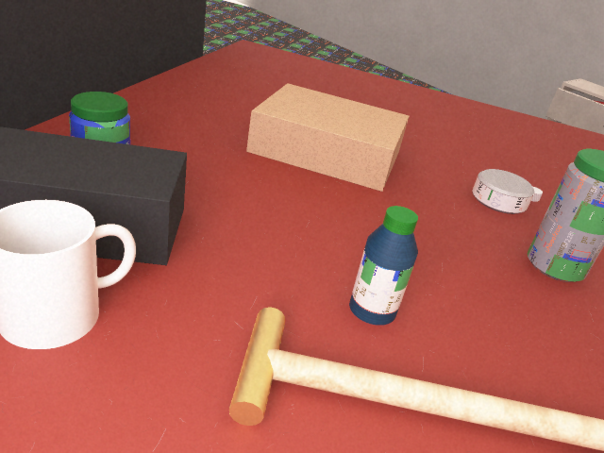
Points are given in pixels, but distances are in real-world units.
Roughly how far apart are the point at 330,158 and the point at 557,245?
1.066 feet

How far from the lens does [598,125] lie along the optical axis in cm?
187.6

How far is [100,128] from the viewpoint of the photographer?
639 mm

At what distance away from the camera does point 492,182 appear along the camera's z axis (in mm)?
795

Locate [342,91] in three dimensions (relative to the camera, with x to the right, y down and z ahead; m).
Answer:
(0.087, -0.294, 1.161)

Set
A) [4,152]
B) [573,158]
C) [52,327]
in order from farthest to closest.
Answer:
[573,158], [4,152], [52,327]

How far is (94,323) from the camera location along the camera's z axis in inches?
18.64

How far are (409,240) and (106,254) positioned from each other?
30.5cm

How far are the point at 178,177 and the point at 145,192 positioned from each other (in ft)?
0.165

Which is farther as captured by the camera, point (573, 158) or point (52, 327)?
point (573, 158)

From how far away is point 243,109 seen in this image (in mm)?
970

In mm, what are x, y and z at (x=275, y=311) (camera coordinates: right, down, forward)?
(-25, 78, 489)

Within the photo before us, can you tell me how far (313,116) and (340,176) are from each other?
10.0cm

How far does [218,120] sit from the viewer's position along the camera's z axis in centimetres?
91.0

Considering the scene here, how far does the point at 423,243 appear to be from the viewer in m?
0.683

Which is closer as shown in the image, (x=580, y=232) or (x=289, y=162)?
(x=580, y=232)

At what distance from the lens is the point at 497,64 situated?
354.9 centimetres
